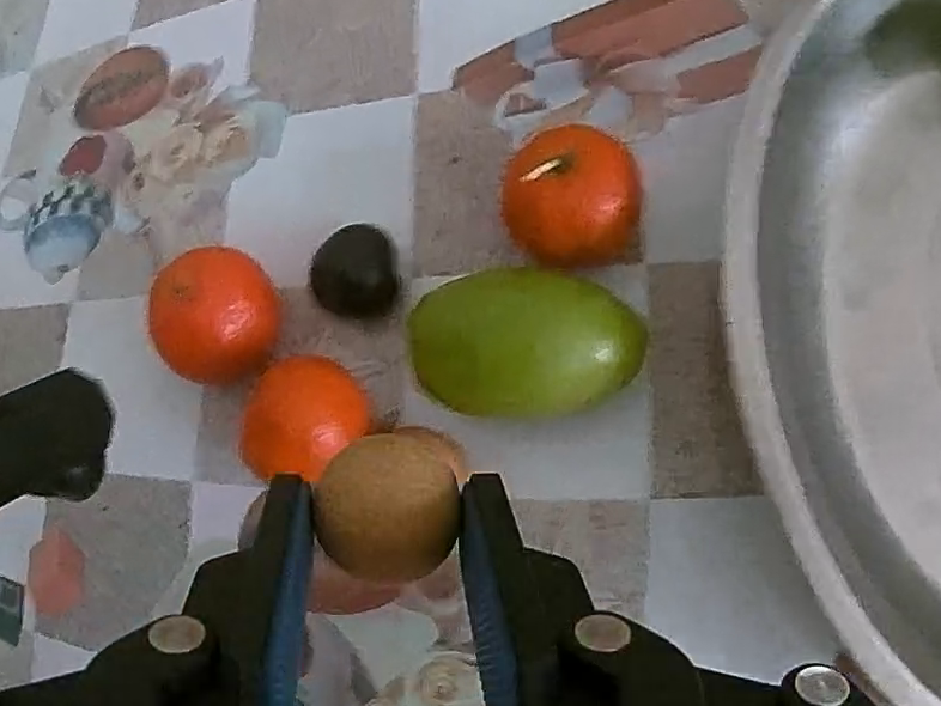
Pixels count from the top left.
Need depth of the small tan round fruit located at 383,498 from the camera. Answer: approx. 115 mm
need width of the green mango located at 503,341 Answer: approx. 35 mm
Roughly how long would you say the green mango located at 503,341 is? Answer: approx. 57 mm
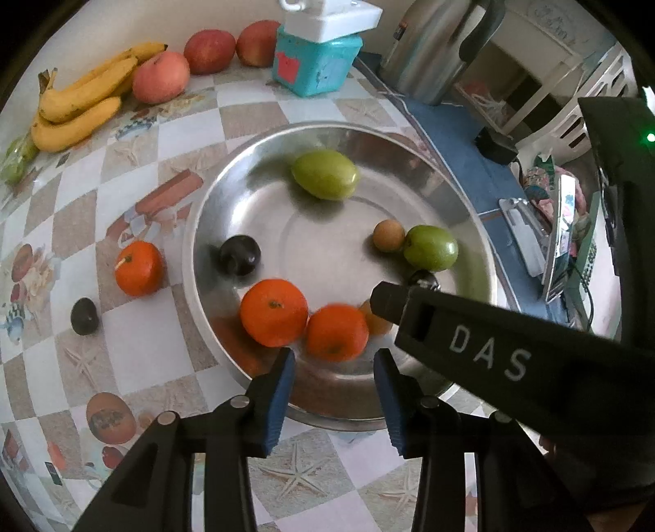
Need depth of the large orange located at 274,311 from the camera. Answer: approx. 131 mm
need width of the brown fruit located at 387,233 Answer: approx. 24 mm
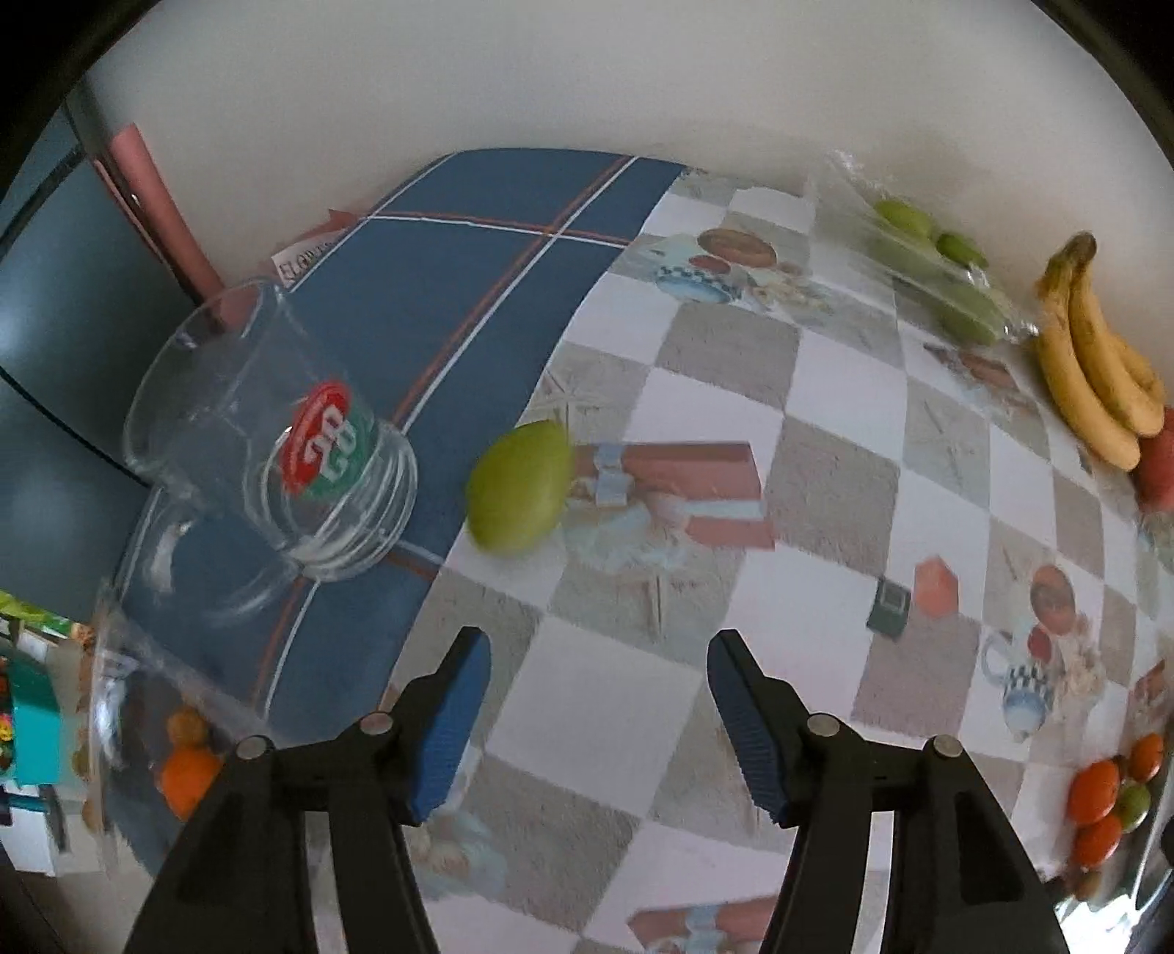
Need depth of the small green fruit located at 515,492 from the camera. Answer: approx. 170 mm
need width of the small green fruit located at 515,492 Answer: approx. 40 mm
